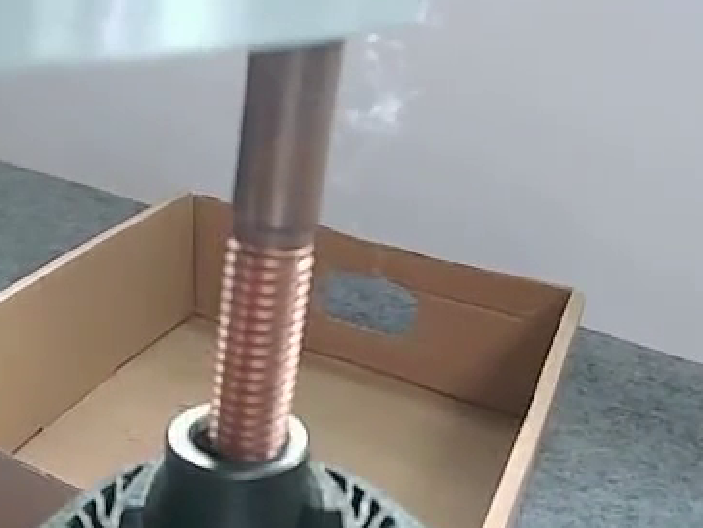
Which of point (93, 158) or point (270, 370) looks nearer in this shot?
point (270, 370)

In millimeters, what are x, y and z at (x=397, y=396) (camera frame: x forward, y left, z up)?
(391, -21, -59)

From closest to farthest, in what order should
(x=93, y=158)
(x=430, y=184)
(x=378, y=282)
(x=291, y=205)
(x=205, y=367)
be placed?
(x=291, y=205), (x=205, y=367), (x=378, y=282), (x=430, y=184), (x=93, y=158)

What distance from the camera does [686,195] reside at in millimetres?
423

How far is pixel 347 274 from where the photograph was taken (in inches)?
15.84

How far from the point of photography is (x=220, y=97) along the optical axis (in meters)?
0.500

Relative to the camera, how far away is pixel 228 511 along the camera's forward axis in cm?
10.6

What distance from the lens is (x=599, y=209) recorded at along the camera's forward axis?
0.441m

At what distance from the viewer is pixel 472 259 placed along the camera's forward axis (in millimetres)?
477

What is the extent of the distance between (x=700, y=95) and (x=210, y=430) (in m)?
0.356

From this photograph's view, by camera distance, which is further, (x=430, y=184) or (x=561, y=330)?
(x=430, y=184)

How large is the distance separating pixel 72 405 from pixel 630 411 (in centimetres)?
24.7

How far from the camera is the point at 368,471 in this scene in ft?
1.118

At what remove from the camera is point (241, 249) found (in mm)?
94

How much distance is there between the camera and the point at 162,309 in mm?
401

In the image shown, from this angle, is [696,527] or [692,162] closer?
[696,527]

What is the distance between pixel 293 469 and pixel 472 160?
365 mm

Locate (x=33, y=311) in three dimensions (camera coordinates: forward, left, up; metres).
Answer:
(0.313, 0.115, -0.017)

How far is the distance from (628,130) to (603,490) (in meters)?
0.172

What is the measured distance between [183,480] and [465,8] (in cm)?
36.4

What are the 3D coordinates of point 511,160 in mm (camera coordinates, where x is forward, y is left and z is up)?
(450, -81, 52)

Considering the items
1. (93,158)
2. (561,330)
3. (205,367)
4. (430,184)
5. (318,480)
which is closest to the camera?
(318,480)

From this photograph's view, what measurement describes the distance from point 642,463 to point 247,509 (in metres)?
0.299
